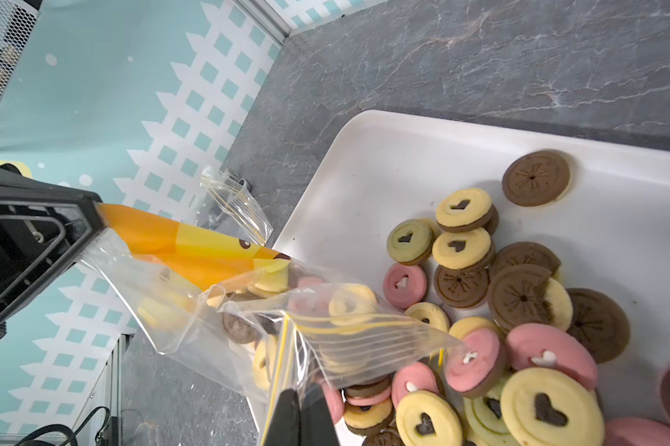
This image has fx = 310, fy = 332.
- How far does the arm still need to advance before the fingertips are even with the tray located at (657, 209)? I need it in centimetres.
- 6.7 centimetres.
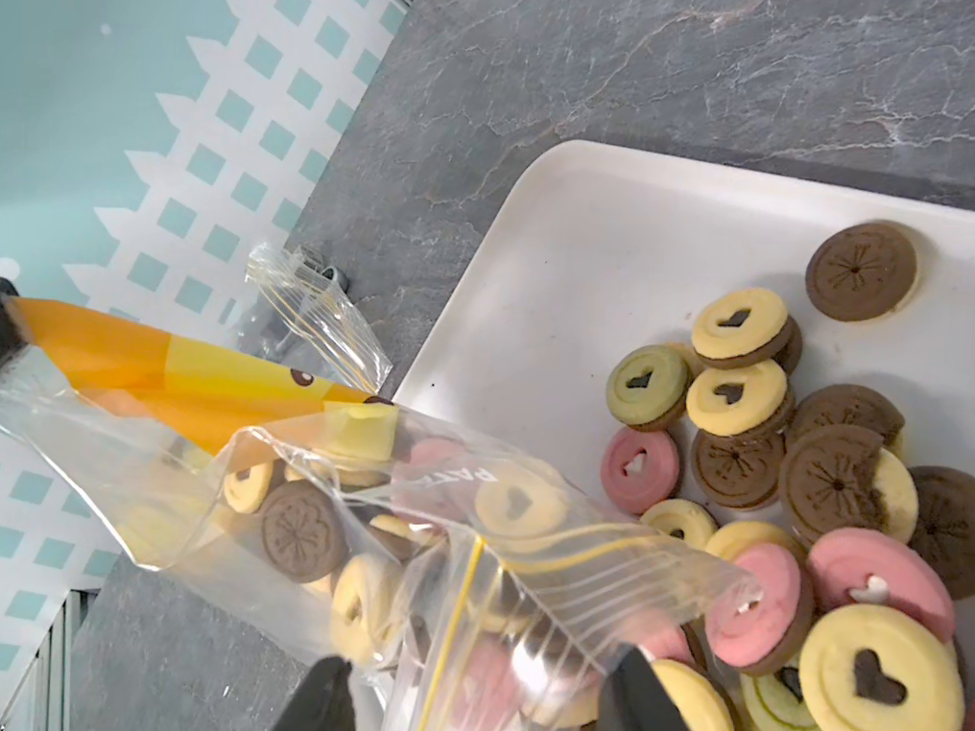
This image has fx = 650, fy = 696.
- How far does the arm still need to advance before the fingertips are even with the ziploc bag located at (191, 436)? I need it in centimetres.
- 7.4 centimetres.
